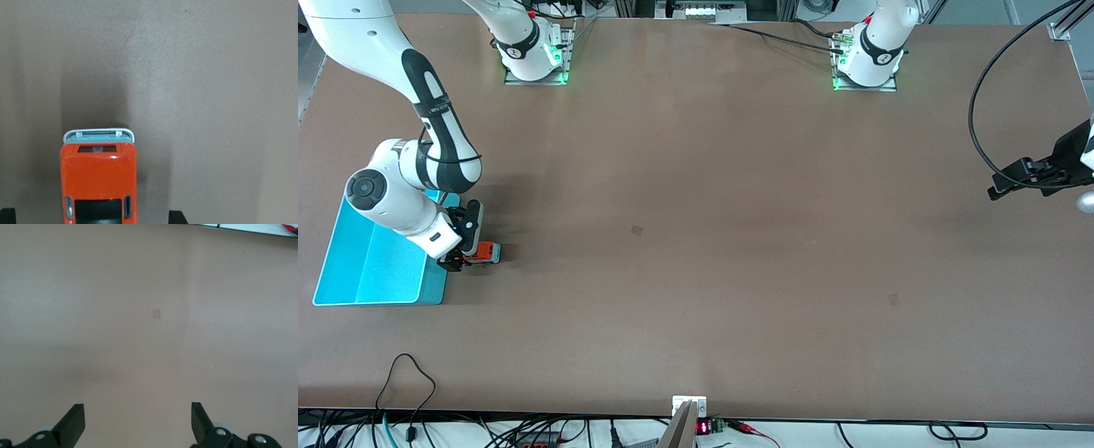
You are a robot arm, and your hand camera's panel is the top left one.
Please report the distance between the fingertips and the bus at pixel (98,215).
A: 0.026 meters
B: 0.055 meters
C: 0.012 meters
C
